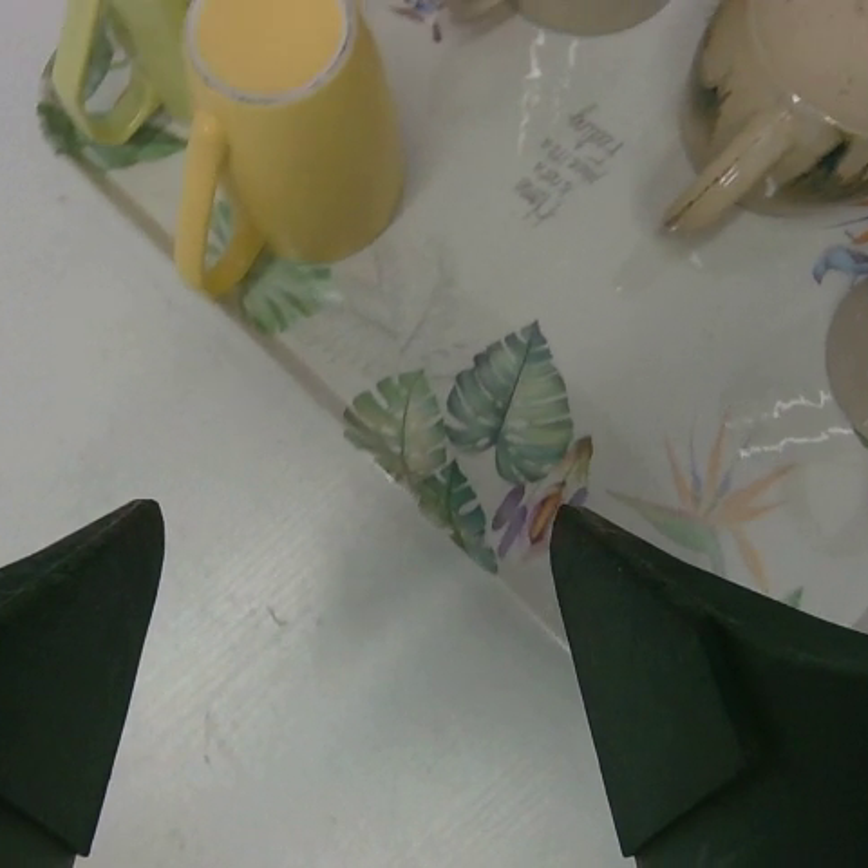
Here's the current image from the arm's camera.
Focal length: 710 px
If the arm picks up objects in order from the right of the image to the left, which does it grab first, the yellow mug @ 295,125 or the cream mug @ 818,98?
the cream mug
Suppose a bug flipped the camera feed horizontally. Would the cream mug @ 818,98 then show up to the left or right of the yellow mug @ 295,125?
left
